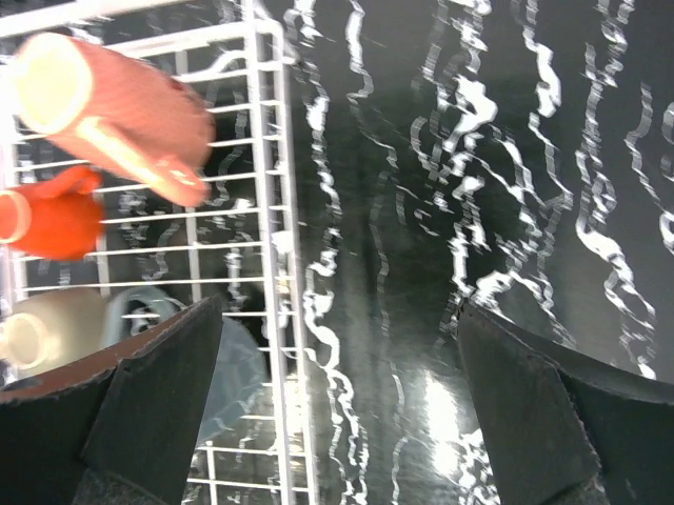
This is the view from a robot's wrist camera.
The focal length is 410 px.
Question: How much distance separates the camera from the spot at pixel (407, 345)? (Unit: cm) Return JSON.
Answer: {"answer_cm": 33.0}

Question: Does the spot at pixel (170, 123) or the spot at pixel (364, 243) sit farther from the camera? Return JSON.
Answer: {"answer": "spot at pixel (364, 243)"}

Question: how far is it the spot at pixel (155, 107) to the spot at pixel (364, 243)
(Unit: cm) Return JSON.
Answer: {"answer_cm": 17.7}

